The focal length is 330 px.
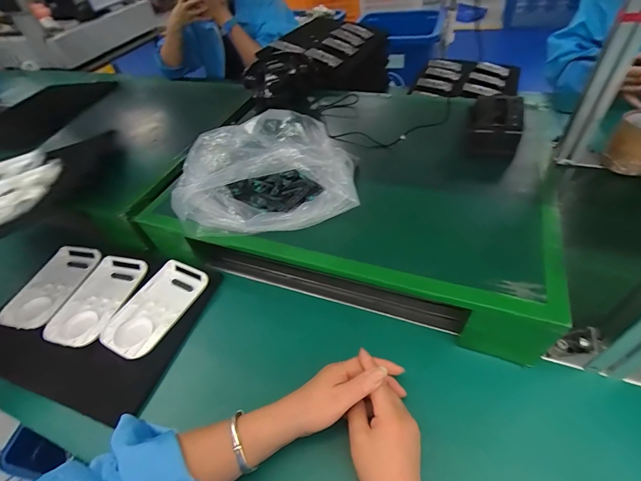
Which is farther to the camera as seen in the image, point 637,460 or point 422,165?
point 422,165

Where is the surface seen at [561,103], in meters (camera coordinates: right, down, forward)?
(0.626, -0.357, 0.854)

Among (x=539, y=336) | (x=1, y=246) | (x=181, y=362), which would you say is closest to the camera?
(x=539, y=336)

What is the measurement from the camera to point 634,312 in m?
0.325

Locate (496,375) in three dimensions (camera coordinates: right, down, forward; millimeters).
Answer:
(225, 172, 419)

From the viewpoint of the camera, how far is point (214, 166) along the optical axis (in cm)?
42.5

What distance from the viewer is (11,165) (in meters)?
0.663

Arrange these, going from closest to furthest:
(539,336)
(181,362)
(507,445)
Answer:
(539,336) < (507,445) < (181,362)

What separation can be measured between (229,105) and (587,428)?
1.111 meters

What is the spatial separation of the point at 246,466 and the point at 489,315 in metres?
0.308

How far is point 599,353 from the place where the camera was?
375mm

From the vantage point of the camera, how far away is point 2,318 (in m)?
0.531

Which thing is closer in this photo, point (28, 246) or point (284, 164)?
point (284, 164)

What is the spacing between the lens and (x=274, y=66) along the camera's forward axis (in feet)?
2.286

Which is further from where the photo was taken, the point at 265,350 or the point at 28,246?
the point at 28,246

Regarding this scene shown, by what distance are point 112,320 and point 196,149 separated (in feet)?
0.978

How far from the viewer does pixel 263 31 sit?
1050 mm

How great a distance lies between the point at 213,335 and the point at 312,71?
61.1 centimetres

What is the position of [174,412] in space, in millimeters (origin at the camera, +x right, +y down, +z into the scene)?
(-189, 224, 428)

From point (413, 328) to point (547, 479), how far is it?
214mm

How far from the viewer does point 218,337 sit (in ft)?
1.587

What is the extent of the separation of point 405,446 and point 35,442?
64.8 cm

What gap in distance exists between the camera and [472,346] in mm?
433
